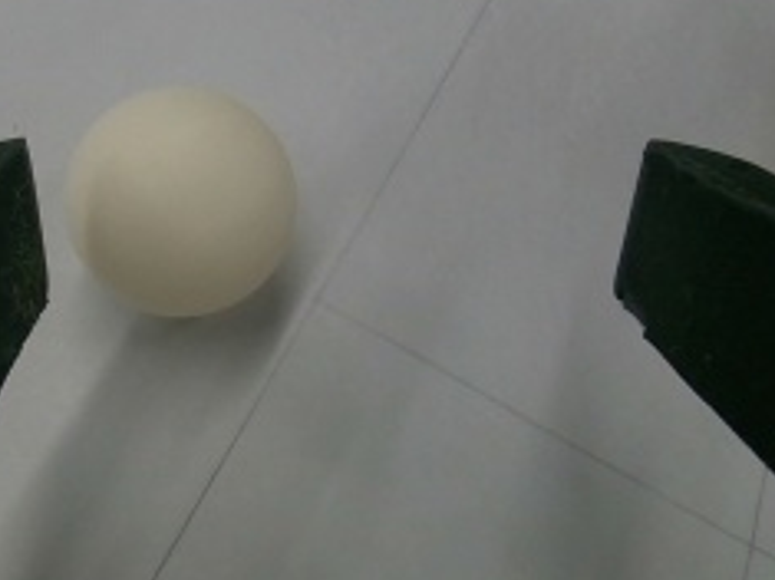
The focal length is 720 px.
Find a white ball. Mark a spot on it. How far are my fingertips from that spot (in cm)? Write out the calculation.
Where the fingertips would meet: at (317, 209), depth: about 10.8 cm
White ball: at (183, 199), depth: about 10.9 cm
Ahead = object depth - fingertip depth = 10.9 - 10.8 = 0.1 cm
Right of the fingertips: about -2.0 cm
Down from the fingertips: about -0.2 cm
Straight-line distance = sqrt(ahead^2 + right^2 + down^2) = sqrt(0.1^2 + (-2.0)^2 + (-0.2)^2) = 2.0 cm
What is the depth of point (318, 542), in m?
0.121
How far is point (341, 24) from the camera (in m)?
0.179
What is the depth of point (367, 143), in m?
0.162
